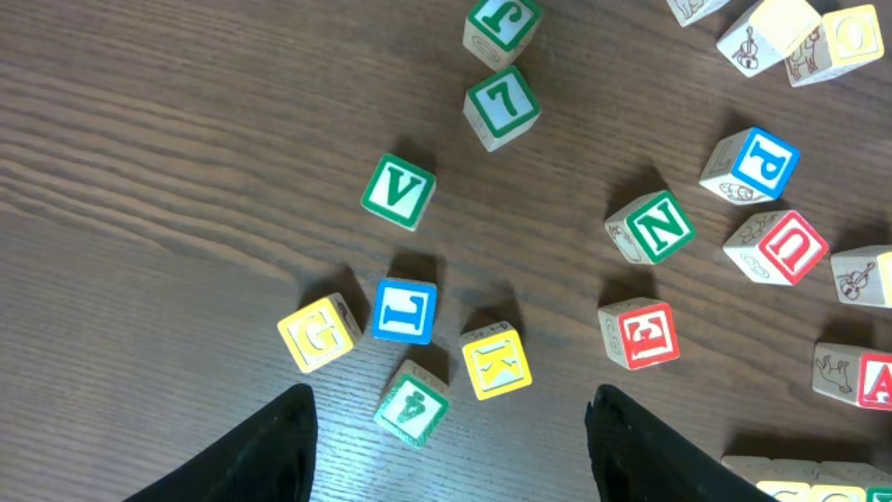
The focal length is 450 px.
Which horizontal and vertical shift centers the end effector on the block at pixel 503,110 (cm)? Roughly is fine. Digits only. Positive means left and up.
[-3, +3]
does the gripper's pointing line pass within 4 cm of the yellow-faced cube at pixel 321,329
No.
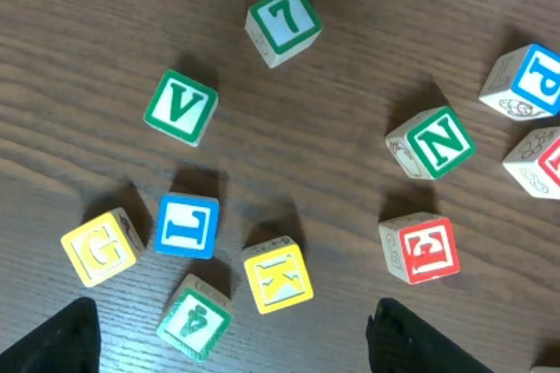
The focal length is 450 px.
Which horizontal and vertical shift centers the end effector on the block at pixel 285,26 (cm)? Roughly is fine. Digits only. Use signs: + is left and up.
[-3, +3]
